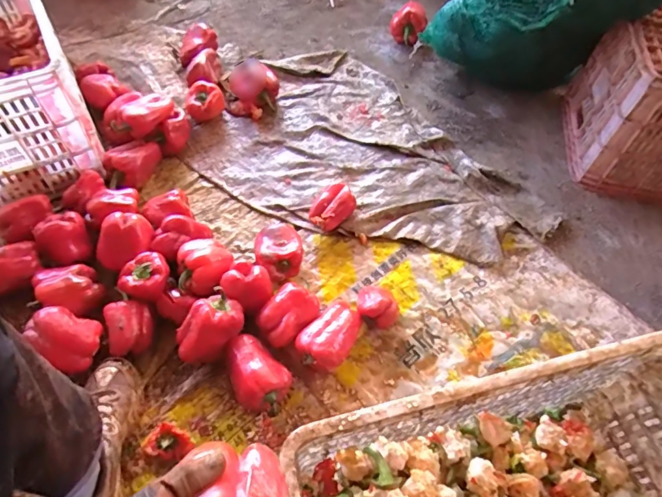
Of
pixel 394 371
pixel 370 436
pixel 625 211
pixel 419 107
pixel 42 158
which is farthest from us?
pixel 419 107

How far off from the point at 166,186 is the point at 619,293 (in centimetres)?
98.3

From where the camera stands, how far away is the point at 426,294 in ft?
3.051

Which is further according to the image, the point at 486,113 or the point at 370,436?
the point at 486,113

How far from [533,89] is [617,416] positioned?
93.2 cm

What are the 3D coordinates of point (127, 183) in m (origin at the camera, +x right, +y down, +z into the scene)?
(-0.433, -0.139, 1.000)

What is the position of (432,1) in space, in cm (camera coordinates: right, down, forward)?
(35.5, -86.5, 164.4)

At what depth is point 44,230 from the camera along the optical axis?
832 millimetres

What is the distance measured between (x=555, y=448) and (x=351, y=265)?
1.545 feet

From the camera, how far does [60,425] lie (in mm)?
539

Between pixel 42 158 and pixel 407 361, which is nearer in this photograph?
pixel 407 361

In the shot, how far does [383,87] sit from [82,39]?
2.799 ft

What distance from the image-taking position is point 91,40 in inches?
52.02

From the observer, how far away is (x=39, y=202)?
91.9cm

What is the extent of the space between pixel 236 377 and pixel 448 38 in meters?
1.004

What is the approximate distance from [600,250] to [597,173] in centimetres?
19.2

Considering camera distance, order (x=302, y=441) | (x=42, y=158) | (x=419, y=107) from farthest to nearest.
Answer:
(x=419, y=107)
(x=42, y=158)
(x=302, y=441)

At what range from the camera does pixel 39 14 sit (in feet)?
3.339

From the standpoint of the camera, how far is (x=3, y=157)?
892 mm

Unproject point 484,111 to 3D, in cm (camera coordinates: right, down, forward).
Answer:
(40.8, -36.5, 125.2)

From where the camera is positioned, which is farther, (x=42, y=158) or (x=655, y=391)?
(x=42, y=158)

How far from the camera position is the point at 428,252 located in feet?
3.214

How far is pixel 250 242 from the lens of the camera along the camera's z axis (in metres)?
0.980
